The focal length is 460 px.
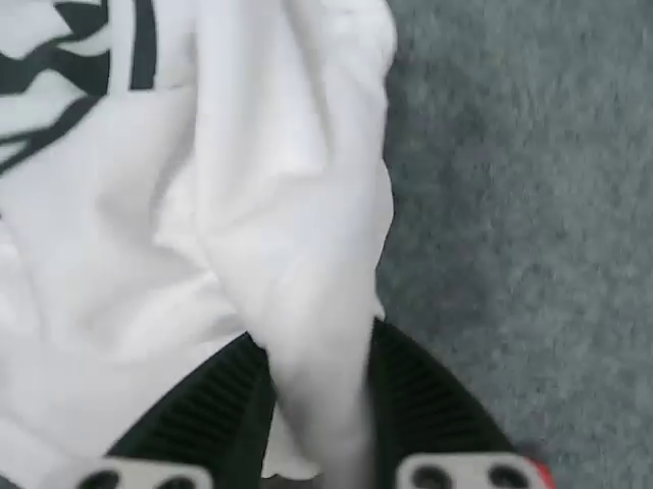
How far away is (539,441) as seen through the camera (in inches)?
10.58

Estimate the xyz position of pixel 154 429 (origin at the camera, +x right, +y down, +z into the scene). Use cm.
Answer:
(-3.0, 3.4, 8.4)

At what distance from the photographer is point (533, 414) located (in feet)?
0.86

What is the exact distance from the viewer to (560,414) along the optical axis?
0.888 ft

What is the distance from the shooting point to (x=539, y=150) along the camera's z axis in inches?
9.08

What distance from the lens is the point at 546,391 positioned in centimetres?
26.2

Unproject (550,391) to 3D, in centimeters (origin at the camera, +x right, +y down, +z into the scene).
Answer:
(13.0, 8.6, 26.4)

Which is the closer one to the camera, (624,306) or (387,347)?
(387,347)

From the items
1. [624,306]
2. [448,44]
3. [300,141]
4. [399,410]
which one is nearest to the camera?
[399,410]

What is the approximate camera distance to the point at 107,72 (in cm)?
14.2

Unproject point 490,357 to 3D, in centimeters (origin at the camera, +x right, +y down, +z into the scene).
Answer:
(8.7, 6.1, 24.0)

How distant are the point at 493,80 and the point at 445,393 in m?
0.17

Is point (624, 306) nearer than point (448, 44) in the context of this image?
No

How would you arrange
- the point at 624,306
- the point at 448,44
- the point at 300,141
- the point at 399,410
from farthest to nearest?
the point at 624,306, the point at 448,44, the point at 300,141, the point at 399,410

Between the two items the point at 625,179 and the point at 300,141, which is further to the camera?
the point at 625,179

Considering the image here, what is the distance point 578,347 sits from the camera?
0.27 m

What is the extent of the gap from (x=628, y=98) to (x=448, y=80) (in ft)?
0.38

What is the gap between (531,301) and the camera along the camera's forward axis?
0.806ft

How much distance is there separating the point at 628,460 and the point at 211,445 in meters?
0.33

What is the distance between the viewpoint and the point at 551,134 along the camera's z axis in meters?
0.23

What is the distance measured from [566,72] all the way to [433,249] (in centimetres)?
11.1

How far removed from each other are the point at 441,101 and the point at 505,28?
1.87 inches

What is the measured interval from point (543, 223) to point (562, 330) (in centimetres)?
6.5
